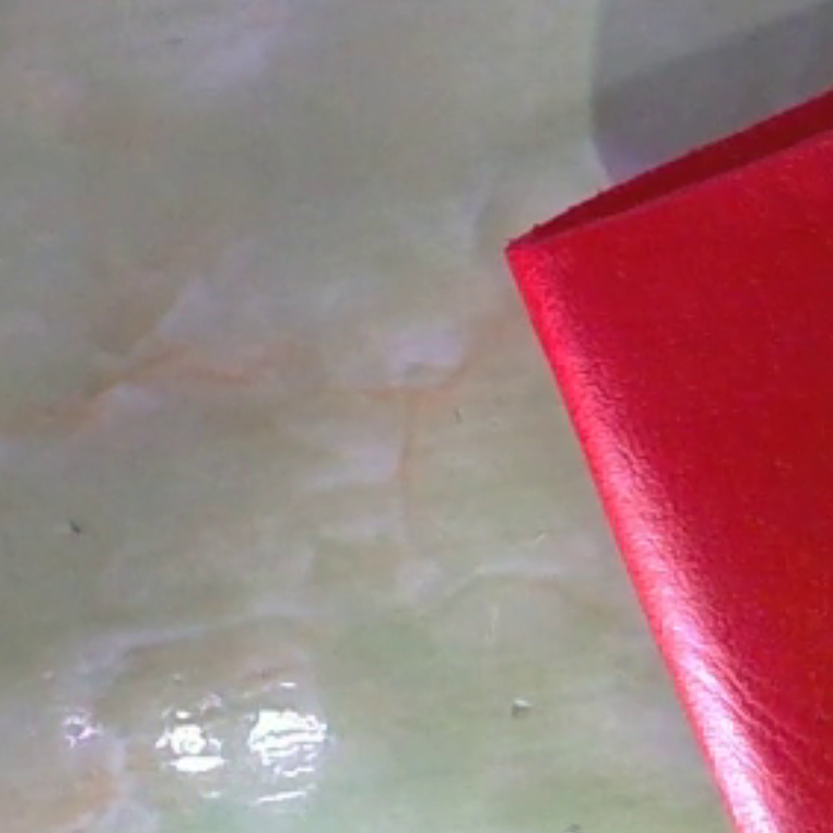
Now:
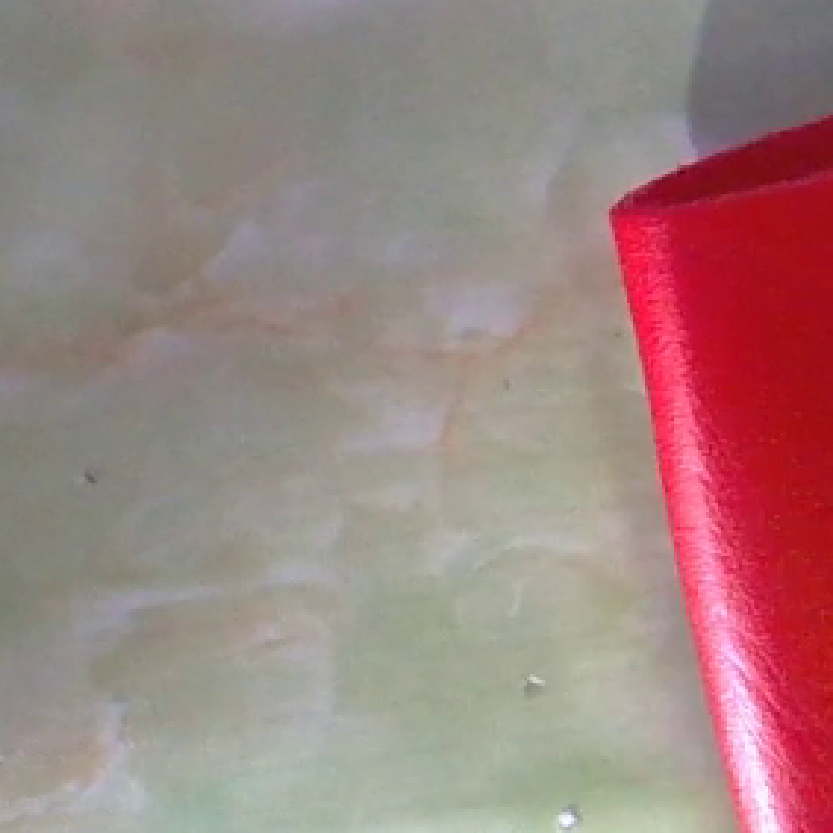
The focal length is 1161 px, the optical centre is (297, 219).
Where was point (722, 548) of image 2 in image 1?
[665, 563]
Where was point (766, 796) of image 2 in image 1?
[757, 809]
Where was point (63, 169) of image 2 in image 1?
[21, 248]
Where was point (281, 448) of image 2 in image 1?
[247, 490]
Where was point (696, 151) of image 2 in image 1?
[609, 176]
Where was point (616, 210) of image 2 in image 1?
[513, 246]
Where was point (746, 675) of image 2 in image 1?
[710, 687]
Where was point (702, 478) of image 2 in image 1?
[634, 495]
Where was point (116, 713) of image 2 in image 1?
[122, 745]
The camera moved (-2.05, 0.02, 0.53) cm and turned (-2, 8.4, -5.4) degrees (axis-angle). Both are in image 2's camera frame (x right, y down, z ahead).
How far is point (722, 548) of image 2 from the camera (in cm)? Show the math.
Same point in image 1: (665, 563)
Lens distortion: small
With the camera's turn undone = (665, 563) rotated by (2, -8.4, 5.4) degrees = (452, 533)
Shift in x = 452 − 722 = -270 px
Pixels from centre = 452 − 297 = 155 px
Depth = (focal length × move right − pixels from centre × move ahead) / shift = (1161 × (-2.05) − 155 × 0.53) / (-270) = (-2380.05 − 82.15) / (-270) = -2462.2 / (-270) = 9.1 cm
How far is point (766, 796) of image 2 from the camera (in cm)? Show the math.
Same point in image 1: (757, 809)
Lens distortion: small
With the camera's turn undone = (757, 809) rotated by (2, -8.4, 5.4) degrees = (513, 766)
Shift in x = 513 − 766 = -253 px
Pixels from centre = 513 − 297 = 216 px
Depth = (focal length × move right − pixels from centre × move ahead) / shift = (1161 × (-2.05) − 216 × 0.53) / (-253) = (-2380.05 − 114.48) / (-253) = -2494.53 / (-253) = 9.9 cm
